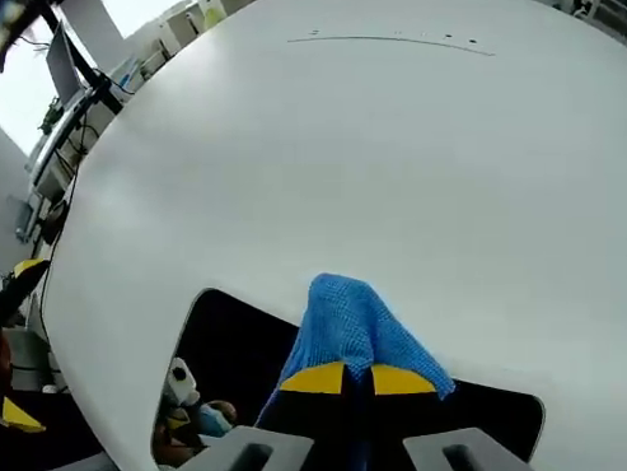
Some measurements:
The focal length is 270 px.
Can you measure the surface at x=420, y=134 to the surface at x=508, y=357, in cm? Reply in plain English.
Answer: The estimated distance from the surface at x=508, y=357 to the surface at x=420, y=134 is 17.0 cm.
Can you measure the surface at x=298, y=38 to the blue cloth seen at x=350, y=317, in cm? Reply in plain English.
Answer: The estimated distance from the blue cloth seen at x=350, y=317 to the surface at x=298, y=38 is 40.2 cm.
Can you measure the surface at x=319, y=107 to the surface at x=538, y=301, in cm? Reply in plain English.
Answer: The estimated distance from the surface at x=538, y=301 to the surface at x=319, y=107 is 23.6 cm.
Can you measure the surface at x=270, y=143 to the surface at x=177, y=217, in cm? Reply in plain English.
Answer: The estimated distance from the surface at x=177, y=217 to the surface at x=270, y=143 is 10.6 cm.
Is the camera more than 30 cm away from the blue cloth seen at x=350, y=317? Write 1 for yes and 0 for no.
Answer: 0
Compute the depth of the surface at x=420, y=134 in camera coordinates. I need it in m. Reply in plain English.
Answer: The surface at x=420, y=134 has a depth from the camera of 0.189 m.
